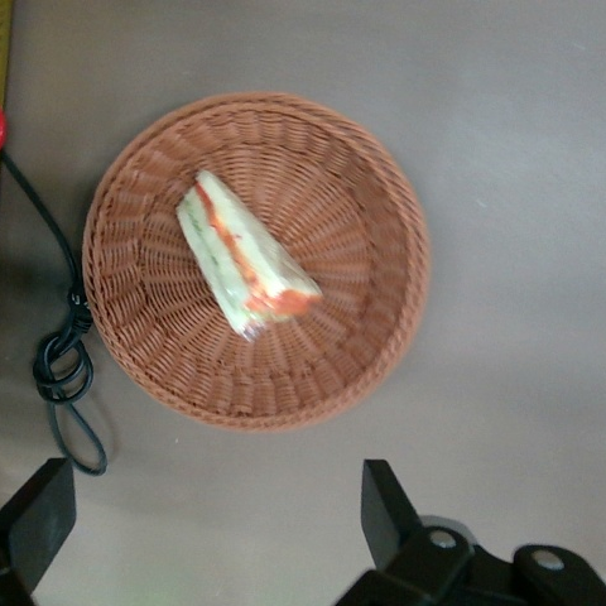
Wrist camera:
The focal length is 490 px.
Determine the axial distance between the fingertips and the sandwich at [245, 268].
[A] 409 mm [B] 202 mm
B
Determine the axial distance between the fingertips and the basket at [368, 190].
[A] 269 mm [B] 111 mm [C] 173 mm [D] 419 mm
A
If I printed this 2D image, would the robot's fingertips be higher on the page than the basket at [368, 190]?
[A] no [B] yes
A
